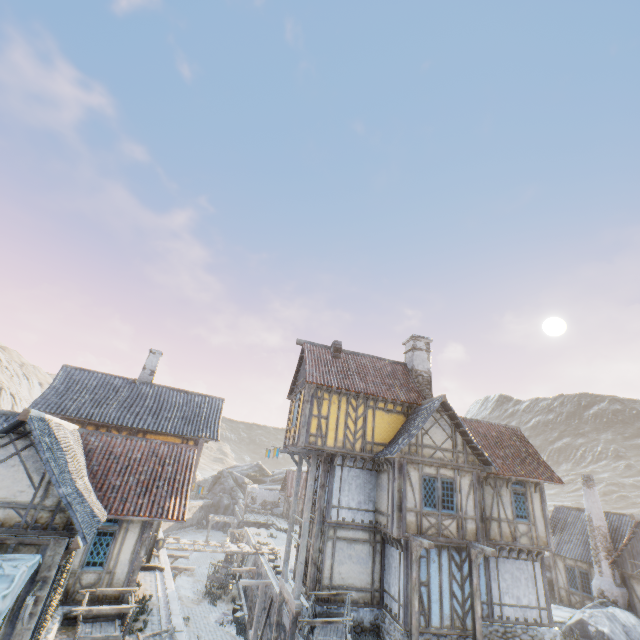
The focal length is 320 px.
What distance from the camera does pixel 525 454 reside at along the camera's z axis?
1778 centimetres

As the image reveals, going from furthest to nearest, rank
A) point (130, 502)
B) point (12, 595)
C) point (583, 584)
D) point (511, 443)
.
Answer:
point (583, 584) > point (511, 443) > point (130, 502) > point (12, 595)

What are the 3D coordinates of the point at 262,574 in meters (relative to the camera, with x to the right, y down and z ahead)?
(-3.87, 17.15, 21.56)

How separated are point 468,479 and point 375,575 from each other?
19.8 ft

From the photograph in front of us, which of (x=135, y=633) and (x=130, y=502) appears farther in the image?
(x=130, y=502)

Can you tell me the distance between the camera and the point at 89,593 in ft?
37.9

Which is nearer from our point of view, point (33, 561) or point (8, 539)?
point (33, 561)

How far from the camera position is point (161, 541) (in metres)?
13.9

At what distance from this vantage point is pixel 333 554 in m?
14.2

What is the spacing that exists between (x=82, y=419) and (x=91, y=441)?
12.1ft

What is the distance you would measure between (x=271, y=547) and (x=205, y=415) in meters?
13.1

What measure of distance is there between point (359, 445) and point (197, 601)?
18831 millimetres

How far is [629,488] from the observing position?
6669 centimetres

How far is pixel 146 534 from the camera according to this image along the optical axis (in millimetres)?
13500

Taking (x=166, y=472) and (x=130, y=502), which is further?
(x=166, y=472)

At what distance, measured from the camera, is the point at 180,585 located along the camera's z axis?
2522 centimetres

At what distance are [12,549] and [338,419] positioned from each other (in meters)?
11.8

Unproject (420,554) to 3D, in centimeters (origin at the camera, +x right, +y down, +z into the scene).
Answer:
(415, 969, 1322)

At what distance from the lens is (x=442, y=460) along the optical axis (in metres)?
14.8

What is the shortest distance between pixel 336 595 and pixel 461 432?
28.4 ft

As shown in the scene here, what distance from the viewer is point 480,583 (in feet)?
48.0

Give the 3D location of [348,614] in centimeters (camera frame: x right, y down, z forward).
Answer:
(104, 1070, 1162)

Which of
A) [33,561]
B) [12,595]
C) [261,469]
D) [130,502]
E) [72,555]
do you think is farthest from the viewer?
[261,469]
